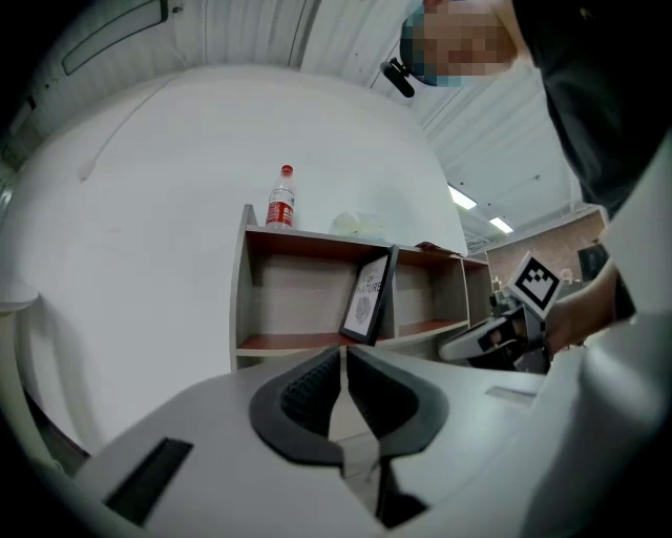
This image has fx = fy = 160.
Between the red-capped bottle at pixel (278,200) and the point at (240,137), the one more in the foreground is the red-capped bottle at pixel (278,200).
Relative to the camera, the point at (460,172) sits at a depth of 1671 millimetres.
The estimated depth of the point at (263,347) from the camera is 244 millimetres.
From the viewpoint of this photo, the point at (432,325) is 423 millimetres away.
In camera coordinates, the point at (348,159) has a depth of 565 millimetres.
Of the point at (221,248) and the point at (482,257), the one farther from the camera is the point at (482,257).
